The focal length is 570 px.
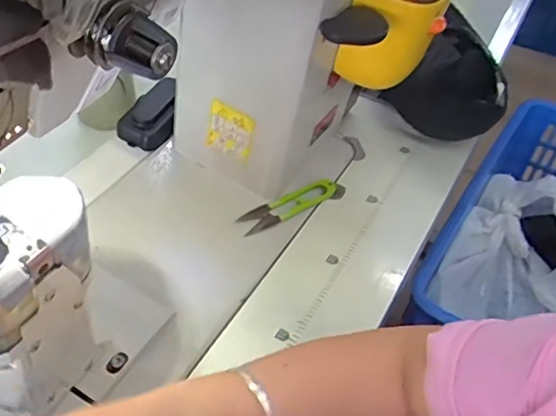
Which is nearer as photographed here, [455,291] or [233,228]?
[233,228]

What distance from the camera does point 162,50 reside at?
0.22 metres

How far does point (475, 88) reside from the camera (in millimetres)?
654

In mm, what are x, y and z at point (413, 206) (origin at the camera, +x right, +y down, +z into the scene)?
(143, -1, 601)

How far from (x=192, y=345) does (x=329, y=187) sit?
23.2 cm

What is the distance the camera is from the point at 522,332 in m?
0.35

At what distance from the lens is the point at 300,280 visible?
52.9 cm

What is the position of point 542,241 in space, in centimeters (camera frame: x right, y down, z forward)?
(38.7, 4.8, 82.9)

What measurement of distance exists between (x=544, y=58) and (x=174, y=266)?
1.78 m

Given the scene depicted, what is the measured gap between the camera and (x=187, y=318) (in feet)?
1.62

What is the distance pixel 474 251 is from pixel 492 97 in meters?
0.26

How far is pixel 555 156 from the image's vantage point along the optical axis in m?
1.07

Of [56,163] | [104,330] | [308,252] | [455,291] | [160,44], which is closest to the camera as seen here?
[160,44]

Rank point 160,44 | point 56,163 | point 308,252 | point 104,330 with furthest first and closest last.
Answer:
1. point 56,163
2. point 308,252
3. point 104,330
4. point 160,44

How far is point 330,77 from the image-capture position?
1.843ft

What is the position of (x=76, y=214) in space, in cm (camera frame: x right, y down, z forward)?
(-11.5, 0.4, 32.7)

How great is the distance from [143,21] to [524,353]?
283 mm

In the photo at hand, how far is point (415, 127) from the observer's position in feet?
2.23

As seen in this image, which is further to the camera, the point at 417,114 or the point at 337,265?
the point at 417,114

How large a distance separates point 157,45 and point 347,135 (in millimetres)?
464

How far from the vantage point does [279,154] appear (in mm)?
649

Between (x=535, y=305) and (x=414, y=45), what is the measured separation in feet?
1.68

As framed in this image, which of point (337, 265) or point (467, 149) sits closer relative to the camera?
point (337, 265)
